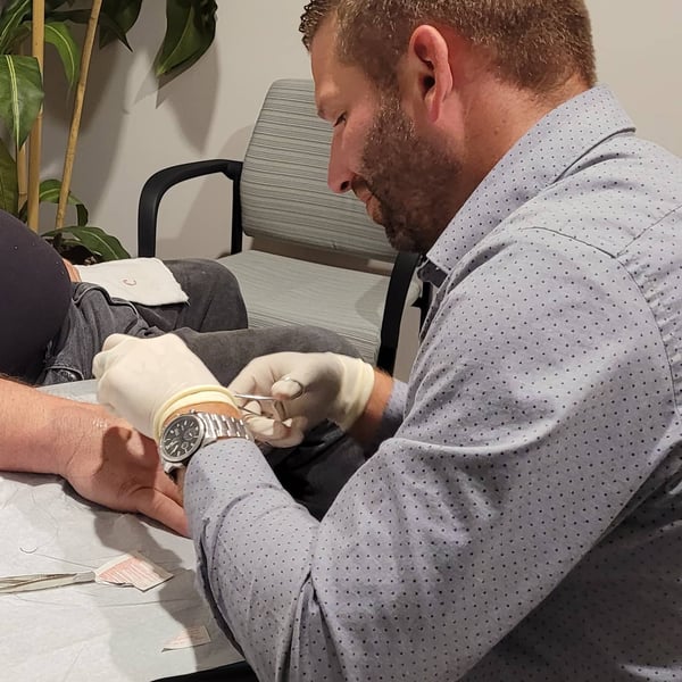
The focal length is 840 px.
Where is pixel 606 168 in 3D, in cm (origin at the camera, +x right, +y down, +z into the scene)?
(22, -15, 71)

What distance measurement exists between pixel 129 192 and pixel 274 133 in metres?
0.68

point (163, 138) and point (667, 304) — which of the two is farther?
point (163, 138)

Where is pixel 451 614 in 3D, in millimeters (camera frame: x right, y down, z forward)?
(80, 197, 603)

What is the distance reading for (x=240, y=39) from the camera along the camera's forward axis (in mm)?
2523

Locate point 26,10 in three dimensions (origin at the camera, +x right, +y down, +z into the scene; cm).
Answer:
(-84, -89, 225)

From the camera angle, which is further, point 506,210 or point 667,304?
point 506,210

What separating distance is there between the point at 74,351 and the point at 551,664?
38.0 inches

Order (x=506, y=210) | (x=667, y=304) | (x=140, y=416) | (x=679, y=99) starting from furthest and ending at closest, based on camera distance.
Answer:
(x=679, y=99)
(x=140, y=416)
(x=506, y=210)
(x=667, y=304)

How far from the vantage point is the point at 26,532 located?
87 centimetres

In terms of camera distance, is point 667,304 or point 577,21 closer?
point 667,304

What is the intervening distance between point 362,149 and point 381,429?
40 cm

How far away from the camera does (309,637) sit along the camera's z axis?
629mm

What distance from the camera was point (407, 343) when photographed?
259 cm

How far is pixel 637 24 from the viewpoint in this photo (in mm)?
2141

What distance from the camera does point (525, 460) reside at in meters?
0.58

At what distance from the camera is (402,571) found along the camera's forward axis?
0.60m

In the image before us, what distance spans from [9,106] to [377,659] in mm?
1791

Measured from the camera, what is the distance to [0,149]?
2.26 meters

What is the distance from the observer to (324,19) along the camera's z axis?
3.01 feet

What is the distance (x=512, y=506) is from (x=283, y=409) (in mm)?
532

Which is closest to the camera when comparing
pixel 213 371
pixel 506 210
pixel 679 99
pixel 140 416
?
pixel 506 210

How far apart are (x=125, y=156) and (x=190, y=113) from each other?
0.29m
